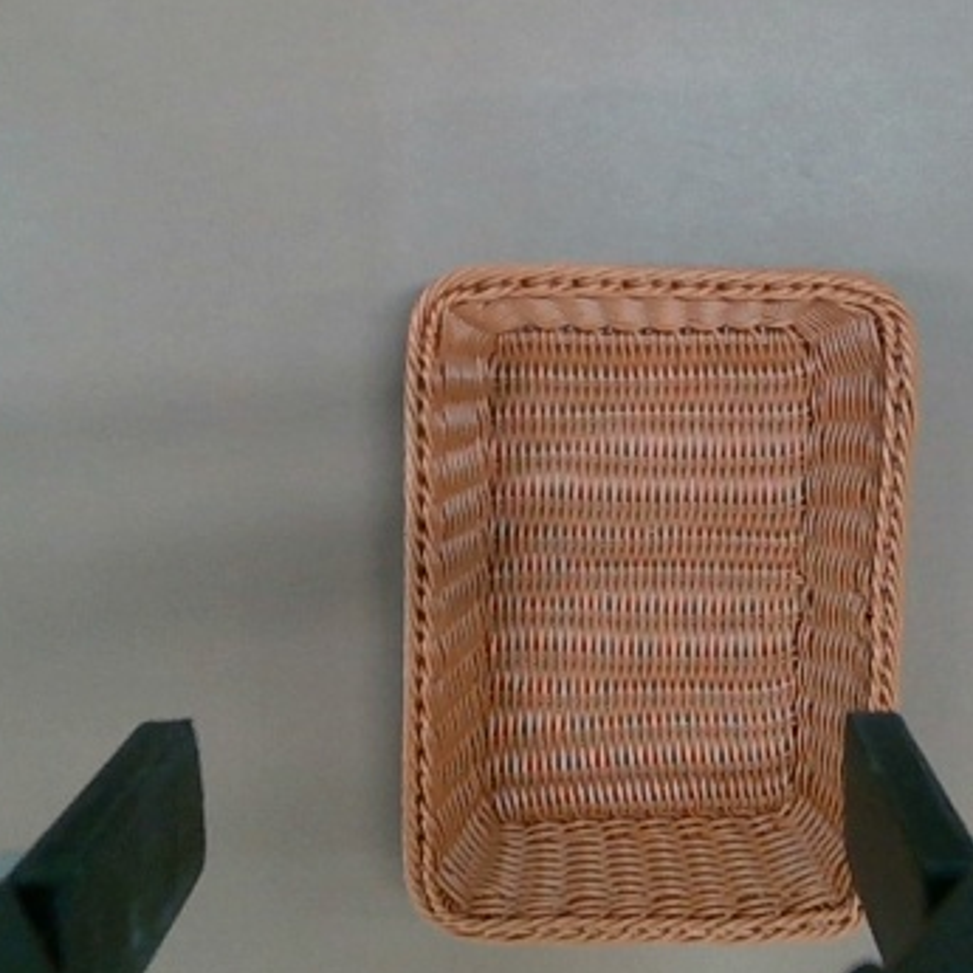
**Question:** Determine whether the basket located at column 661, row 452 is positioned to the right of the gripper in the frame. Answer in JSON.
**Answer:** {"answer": true}

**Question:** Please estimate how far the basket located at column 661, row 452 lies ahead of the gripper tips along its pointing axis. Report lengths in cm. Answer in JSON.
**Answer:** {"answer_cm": 40.7}

